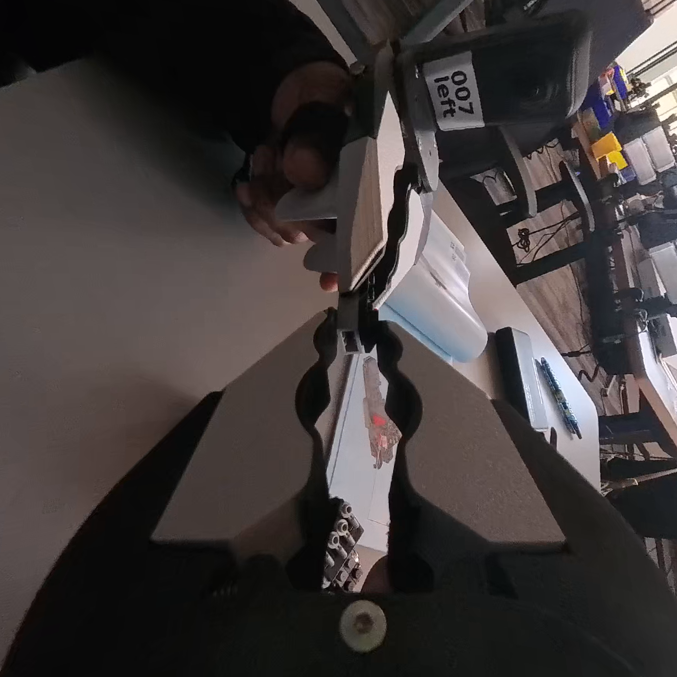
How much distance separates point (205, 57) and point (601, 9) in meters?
1.066

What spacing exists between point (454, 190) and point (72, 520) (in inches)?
47.90

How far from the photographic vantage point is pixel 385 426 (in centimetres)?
31.0

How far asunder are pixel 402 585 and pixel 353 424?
0.221 meters

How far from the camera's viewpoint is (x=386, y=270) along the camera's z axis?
178mm

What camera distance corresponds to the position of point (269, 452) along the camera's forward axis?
0.079 m

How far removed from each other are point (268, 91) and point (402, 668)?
0.879 ft

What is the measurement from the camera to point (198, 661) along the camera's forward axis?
1.83 inches

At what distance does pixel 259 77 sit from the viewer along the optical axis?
0.786 ft

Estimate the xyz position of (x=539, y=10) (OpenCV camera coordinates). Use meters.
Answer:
(0.411, -0.663, 0.807)

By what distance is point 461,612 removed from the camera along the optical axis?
0.049 metres

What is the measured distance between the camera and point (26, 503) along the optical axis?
0.164m

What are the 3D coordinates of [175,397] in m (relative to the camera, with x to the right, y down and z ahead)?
(-0.086, 0.032, 0.214)

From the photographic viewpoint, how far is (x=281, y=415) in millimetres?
89

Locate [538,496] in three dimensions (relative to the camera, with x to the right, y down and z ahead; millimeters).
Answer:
(37, 29, 69)

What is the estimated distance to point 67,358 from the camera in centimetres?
18.9

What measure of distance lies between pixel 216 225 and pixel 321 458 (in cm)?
22.1
